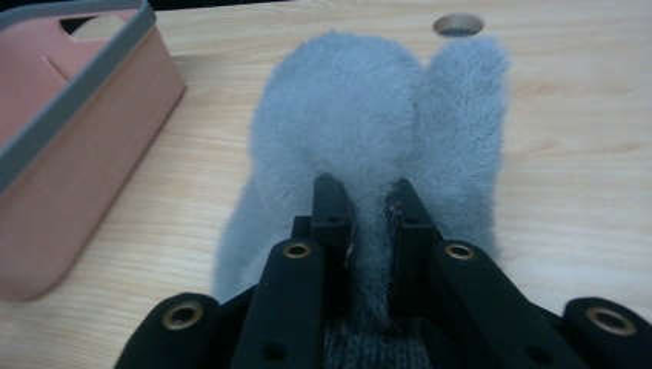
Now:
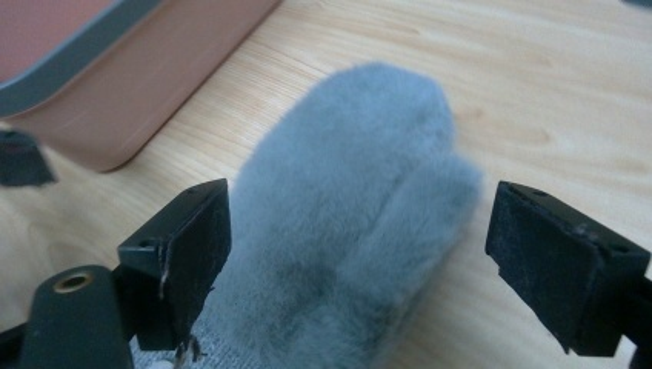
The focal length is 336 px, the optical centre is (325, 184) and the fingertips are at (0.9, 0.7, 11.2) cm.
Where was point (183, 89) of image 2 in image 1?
[108, 192]
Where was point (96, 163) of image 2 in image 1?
[24, 289]
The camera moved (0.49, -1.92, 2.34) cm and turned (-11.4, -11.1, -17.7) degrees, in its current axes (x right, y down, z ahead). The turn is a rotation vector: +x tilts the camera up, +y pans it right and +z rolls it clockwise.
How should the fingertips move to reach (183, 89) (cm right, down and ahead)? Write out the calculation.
In image 1: (108, 192)
Lens distortion: small, but the shift is too small to rely on once the turn is undone
Depth ≈ 26.0 cm
Right of the camera = (x - centre x) · depth / focal length = (183 - 325) · 26.0 / 336 = -11.0 cm
Down from the camera = (y - centre y) · depth / focal length = (89 - 184) · 26.0 / 336 = -7.4 cm
From the fingertips = (right, down, depth) - fingertips = (-11.0, -7.4, 26.0) - (0.9, 0.7, 11.2) = (-11.9, -8.1, 14.8) cm
If I closed now, would that point be between the fingertips? no
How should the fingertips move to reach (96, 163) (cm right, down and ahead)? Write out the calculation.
In image 1: (24, 289)
Lens distortion: small
Corrected for the turn = (24, 289) rotated by (11.4, 11.1, 17.7) degrees = (123, 139)
Parallax in x = 123 - 96 = 27 px
Pixels from centre = 123 - 325 = -202 px
Depth = (focal length · move right - pixels from centre · move ahead) / parallax = (336 · 0.49 - (-202) · 2.34) / 27 = (164.64 - (-472.68)) / 27 = 637.32 / 27 = 23.6 cm
Right of the camera ≈ -16.3 cm
Down from the camera ≈ -1.4 cm
From the fingertips = (right, down, depth) - fingertips = (-16.3, -1.4, 23.6) - (0.9, 0.7, 11.2) = (-17.2, -2.1, 12.4) cm
If I closed now, would that point be between the fingertips? no
